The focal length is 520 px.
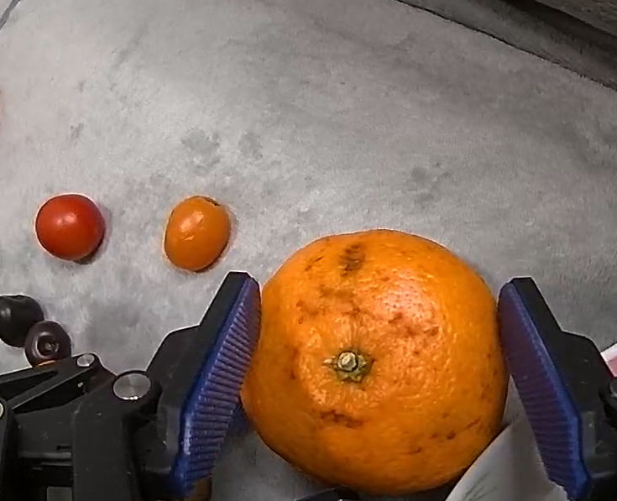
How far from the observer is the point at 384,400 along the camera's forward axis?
4.44 inches

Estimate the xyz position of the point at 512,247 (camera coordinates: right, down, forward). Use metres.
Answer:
(0.064, 0.000, 0.155)

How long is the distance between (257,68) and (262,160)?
44mm

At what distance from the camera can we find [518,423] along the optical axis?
0.385 ft

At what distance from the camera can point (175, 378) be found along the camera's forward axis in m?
0.089

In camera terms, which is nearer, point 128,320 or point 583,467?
point 583,467

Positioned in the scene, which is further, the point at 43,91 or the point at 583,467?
the point at 43,91

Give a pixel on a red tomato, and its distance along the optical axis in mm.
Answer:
(70, 227), 211 mm

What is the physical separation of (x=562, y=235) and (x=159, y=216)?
0.520 feet

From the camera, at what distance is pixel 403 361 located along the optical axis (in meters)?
0.114

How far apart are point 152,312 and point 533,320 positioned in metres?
0.154

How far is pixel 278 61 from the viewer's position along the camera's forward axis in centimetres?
20.8

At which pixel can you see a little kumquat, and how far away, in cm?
(196, 232), 18.7 cm

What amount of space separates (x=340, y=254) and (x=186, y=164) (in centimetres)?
11.0

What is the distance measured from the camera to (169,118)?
22.5 centimetres

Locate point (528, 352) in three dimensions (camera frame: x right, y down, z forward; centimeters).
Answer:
(4.3, 2.2, 9.6)

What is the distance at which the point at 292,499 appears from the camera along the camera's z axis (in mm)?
167

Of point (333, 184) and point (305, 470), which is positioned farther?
point (333, 184)

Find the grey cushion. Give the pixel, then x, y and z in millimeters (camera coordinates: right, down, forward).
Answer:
(371,96), at (23, -58, 187)

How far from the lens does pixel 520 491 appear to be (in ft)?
0.392
